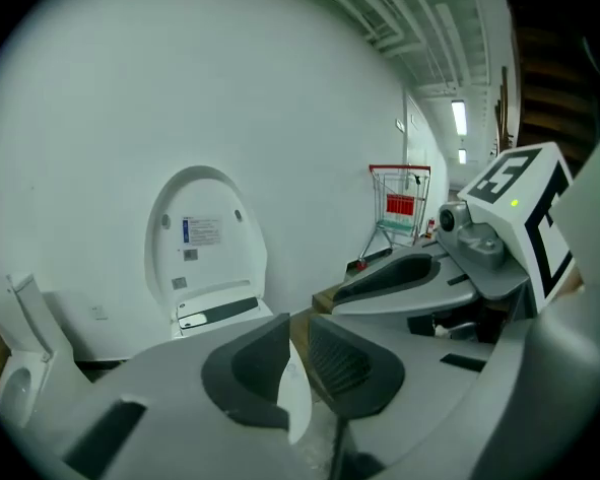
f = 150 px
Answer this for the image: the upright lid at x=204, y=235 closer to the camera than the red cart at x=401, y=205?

Yes.

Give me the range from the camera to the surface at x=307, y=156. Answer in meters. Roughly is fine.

0.77m.

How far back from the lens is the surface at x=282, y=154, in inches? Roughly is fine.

27in.

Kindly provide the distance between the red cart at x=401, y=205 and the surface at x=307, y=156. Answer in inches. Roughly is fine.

34in.

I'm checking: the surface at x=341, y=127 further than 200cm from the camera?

No.

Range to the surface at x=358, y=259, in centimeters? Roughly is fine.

131cm.

